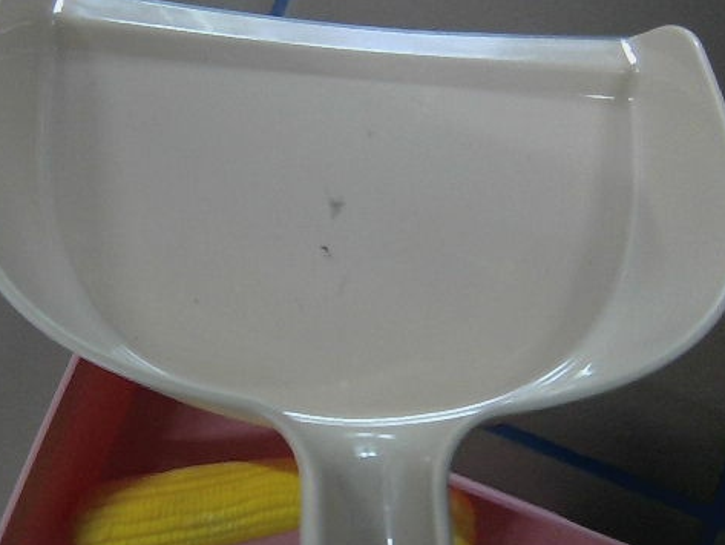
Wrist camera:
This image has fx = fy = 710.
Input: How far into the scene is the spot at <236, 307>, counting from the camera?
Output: 8.7 inches.
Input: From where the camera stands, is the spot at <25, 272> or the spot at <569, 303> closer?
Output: The spot at <25, 272>.
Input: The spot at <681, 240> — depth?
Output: 9.1 inches.
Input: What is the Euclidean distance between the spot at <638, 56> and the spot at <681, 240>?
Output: 3.4 inches.
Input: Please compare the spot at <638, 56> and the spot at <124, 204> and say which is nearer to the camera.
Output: The spot at <124, 204>.
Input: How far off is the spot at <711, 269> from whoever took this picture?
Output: 8.4 inches.
